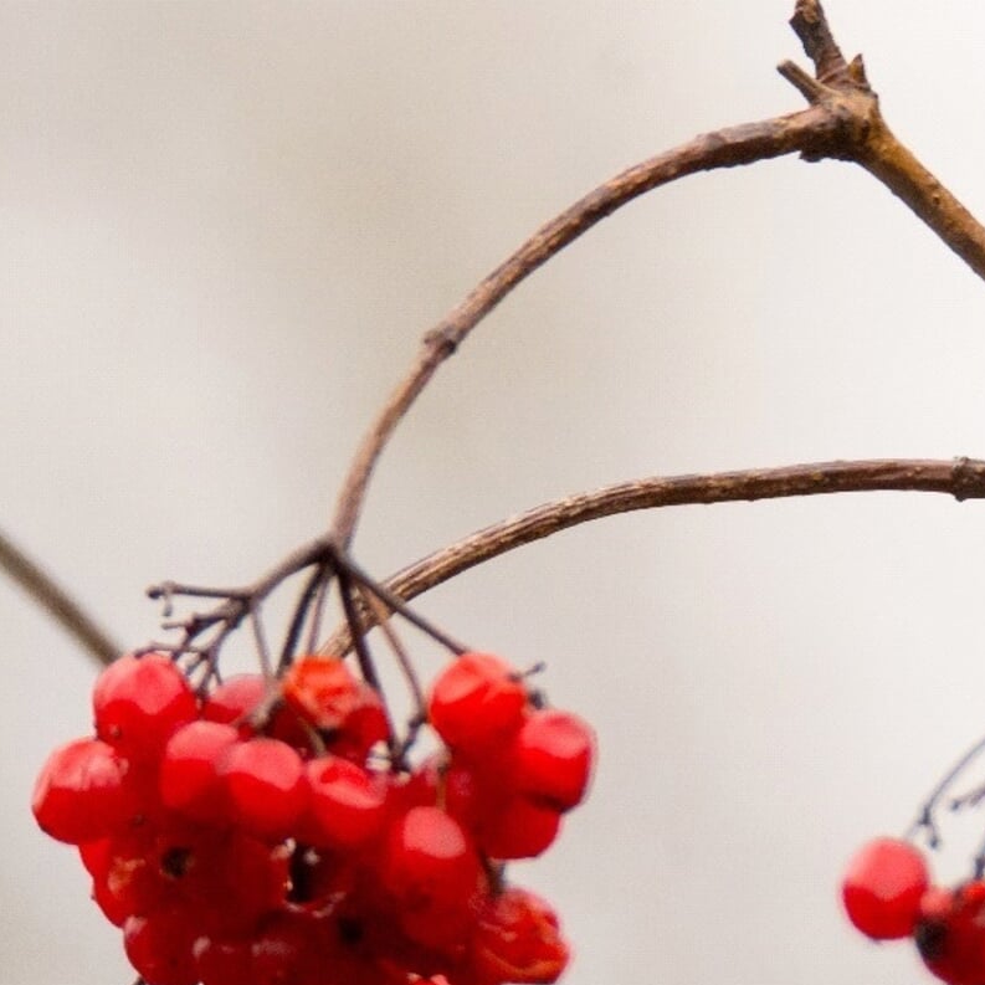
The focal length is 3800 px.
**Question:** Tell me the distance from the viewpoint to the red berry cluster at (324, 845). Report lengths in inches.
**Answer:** 16.1 inches

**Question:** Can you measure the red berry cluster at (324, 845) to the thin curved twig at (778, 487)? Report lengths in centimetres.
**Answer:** 7.9 centimetres

